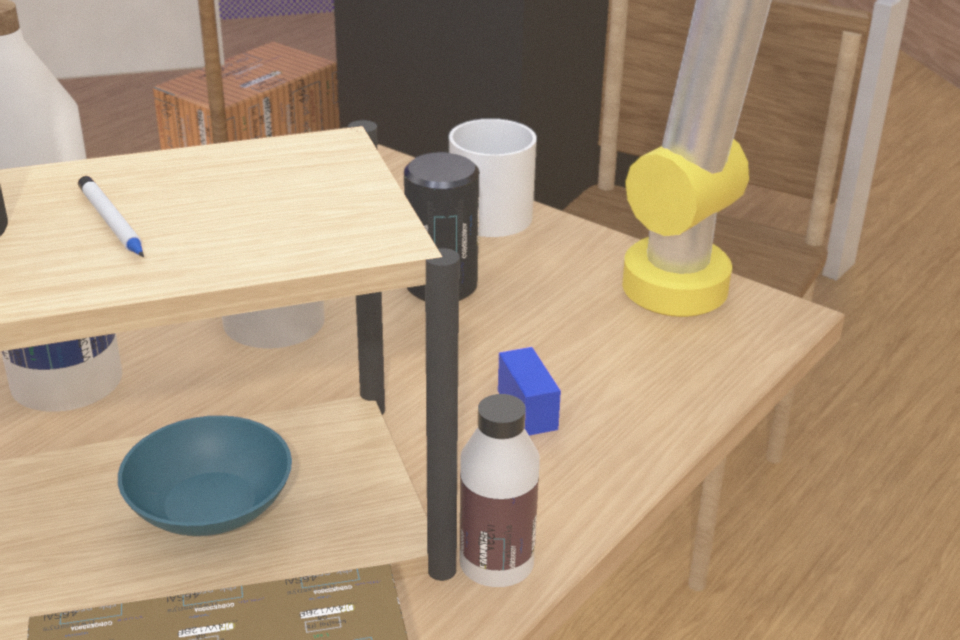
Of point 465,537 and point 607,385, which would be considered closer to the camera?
point 465,537

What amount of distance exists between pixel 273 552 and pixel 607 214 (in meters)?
1.399

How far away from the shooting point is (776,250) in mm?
2047

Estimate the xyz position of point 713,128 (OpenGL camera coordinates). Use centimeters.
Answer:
(19.2, 15.7, -102.7)

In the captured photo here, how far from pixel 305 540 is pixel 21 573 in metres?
0.183

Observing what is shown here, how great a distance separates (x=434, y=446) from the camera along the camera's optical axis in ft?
2.539

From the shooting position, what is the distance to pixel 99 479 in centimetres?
89.0

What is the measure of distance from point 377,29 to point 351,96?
17.6 cm

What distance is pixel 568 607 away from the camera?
0.839m

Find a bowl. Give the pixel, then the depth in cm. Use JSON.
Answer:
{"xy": [205, 474], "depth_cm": 89.0}

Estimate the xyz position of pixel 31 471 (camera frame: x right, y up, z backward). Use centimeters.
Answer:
(-32.1, -10.9, -89.6)

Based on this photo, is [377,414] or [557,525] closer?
[557,525]

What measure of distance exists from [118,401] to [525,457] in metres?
0.379

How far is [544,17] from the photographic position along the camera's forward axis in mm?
2241

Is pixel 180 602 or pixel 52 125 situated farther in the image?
pixel 52 125

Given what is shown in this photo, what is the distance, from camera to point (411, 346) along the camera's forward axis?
1068mm

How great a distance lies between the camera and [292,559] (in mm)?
826

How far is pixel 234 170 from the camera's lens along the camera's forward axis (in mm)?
798

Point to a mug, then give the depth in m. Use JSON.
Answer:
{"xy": [500, 172], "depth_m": 1.193}
